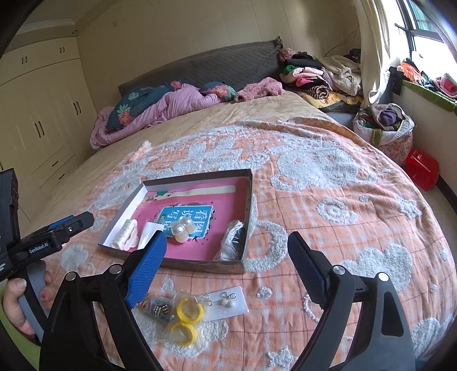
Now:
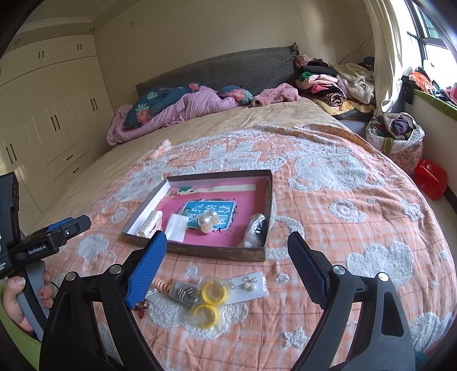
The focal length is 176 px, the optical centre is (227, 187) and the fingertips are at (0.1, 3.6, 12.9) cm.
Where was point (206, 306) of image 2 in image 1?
[182, 324]
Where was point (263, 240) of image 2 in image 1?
[241, 251]
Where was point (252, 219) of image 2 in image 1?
[229, 226]
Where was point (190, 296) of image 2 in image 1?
[166, 313]
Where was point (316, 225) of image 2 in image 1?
[302, 229]
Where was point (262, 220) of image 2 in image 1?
[240, 228]
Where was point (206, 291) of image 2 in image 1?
[181, 308]
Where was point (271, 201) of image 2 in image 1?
[251, 204]
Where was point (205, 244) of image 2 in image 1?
[177, 257]
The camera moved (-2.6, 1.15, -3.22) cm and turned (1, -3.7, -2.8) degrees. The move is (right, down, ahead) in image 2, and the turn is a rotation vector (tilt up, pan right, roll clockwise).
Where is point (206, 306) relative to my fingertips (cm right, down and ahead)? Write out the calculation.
Match in image 1: (182, 324)
Lens distortion: too large to triangulate
Estimated depth ≈ 20.0 cm
Right of the camera ≈ -2.8 cm
Down from the camera ≈ 16.4 cm
Offset = (right, down, depth) - fingertips = (-2.8, 16.4, 20.0) - (0.1, 3.6, 12.9) = (-2.9, 12.8, 7.1) cm
Between the fingers? no
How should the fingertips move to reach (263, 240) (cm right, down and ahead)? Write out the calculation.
Match in image 1: (241, 251)
Lens distortion: small
Without the rotation = (241, 251) rotated by (-1, 3.7, 2.8) degrees = (249, 256)
Disparity in y = 256 - 240 = 16 px
Pixels from centre = 256 - 187 = 69 px
Depth = (focal length * move down - pixels from centre * move ahead) / disparity = (176 * 1.15 - 69 * (-3.22)) / 16 = (202.4 - (-222.18)) / 16 = 424.58 / 16 = 26.5 cm
Right of the camera ≈ 5.7 cm
Down from the camera ≈ 8.4 cm
Offset = (right, down, depth) - fingertips = (5.7, 8.4, 26.5) - (0.1, 3.6, 12.9) = (5.6, 4.8, 13.6) cm
Between the fingers? no
